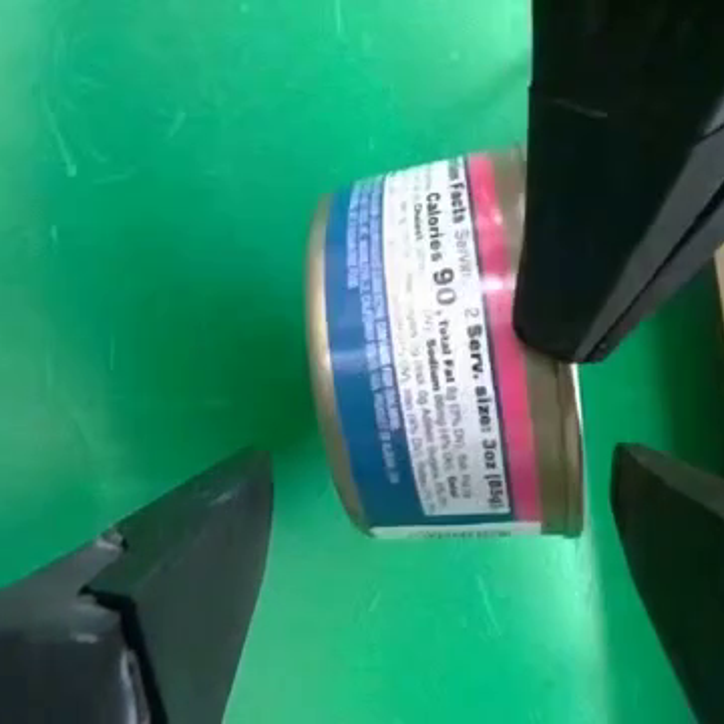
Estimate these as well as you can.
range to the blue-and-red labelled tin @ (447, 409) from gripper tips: 0.011 m.
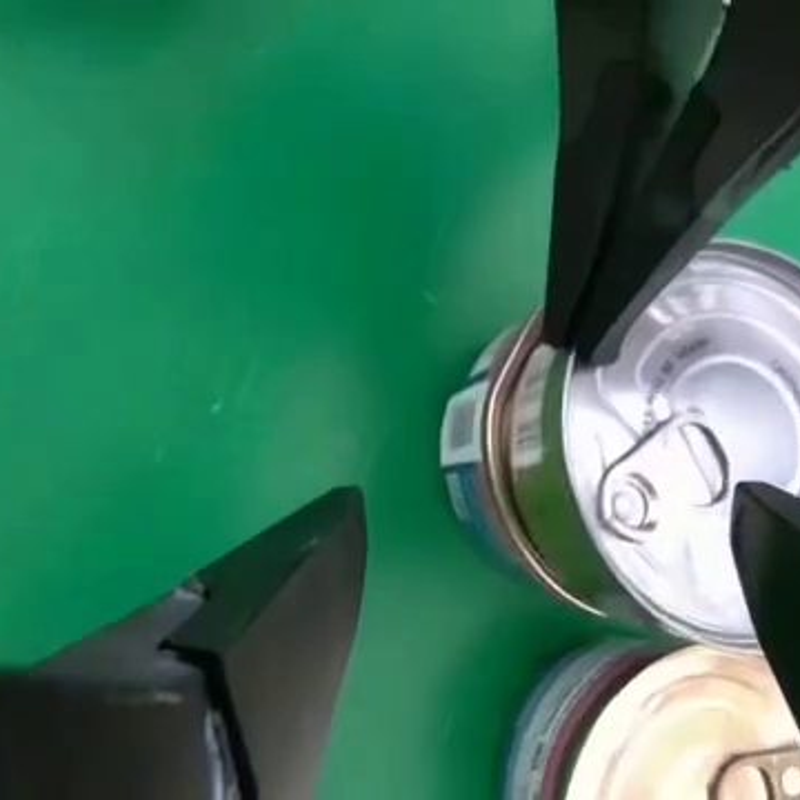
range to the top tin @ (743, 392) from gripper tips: 0.068 m.
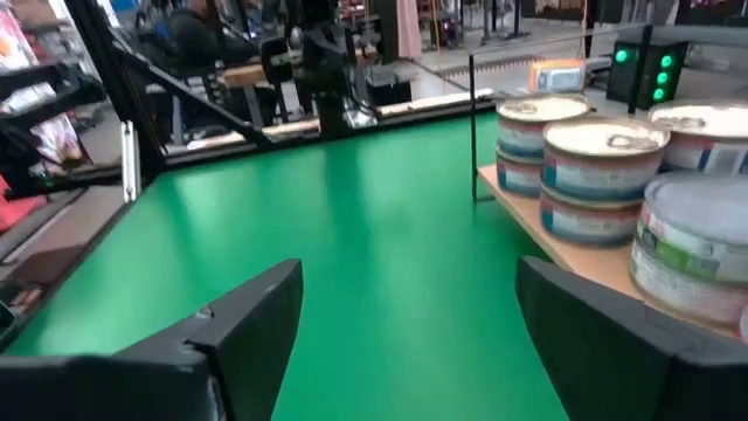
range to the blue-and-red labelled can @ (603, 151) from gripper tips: 0.236 m.
